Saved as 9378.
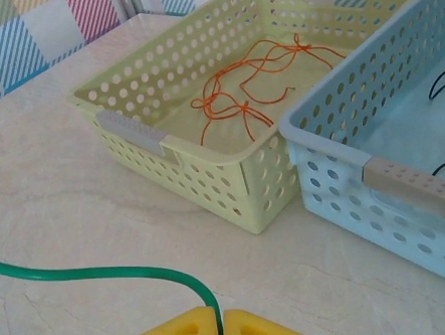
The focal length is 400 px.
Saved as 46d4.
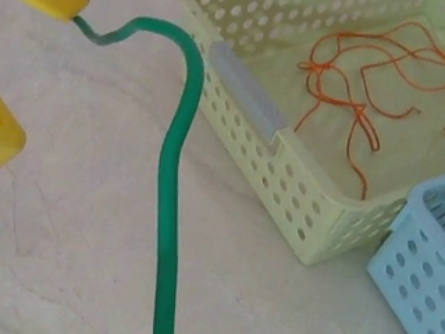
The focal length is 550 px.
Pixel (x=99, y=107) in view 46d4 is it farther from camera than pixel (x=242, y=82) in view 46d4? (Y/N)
Y.
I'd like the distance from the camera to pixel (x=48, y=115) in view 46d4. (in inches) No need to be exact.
16 inches.
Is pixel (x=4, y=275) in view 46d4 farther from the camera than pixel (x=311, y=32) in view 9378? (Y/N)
N.
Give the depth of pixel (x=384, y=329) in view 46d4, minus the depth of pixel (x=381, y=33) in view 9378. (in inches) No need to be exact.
2 inches.
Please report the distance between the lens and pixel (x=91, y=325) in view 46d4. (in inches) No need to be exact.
12 inches.
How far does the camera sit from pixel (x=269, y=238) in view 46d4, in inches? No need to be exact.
15 inches.
